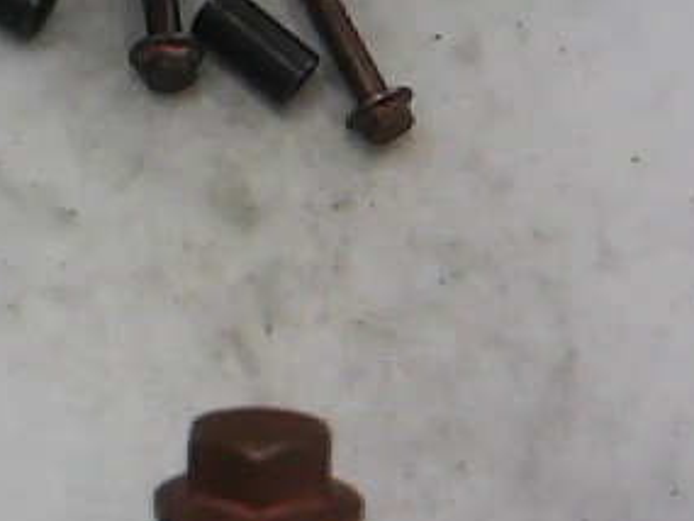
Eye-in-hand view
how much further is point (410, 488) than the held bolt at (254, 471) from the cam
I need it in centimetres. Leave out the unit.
20.9
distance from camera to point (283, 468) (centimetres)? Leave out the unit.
10.8
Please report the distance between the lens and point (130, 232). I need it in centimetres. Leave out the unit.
31.7
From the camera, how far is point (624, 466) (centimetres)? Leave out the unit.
33.3
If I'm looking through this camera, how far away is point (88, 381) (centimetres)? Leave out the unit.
30.3
